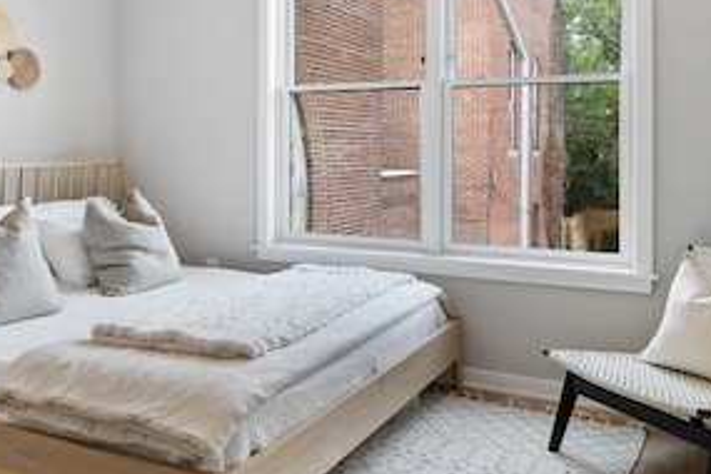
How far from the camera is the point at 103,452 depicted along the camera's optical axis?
2130 mm

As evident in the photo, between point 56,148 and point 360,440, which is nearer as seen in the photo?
point 360,440

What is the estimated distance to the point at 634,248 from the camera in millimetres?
3516

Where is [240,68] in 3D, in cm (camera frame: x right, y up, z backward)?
(-67, 98, -422)

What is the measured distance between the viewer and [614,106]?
356cm

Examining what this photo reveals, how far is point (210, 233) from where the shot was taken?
442 cm

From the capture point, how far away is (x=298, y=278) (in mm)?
3389

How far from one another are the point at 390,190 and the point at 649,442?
1.68 metres

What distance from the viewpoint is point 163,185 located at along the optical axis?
4.52m

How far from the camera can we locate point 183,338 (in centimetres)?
235

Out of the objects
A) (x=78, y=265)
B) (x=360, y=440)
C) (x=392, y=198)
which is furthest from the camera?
(x=392, y=198)

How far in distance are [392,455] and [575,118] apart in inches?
69.9

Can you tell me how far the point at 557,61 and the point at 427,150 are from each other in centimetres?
77

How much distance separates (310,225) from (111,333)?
200 centimetres

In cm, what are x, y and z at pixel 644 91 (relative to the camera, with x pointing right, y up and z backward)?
(126, 65, -338)

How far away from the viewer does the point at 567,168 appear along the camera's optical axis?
12.1 ft

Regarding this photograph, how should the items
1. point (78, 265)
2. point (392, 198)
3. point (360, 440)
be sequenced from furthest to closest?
point (392, 198) → point (78, 265) → point (360, 440)

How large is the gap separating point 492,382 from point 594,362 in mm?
873

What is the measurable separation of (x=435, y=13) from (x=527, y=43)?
49 centimetres

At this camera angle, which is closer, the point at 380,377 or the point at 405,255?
the point at 380,377

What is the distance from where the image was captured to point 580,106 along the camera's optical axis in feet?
11.9

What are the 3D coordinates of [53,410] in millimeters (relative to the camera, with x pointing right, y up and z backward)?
(-889, -502, -2193)

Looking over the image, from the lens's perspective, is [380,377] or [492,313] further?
[492,313]
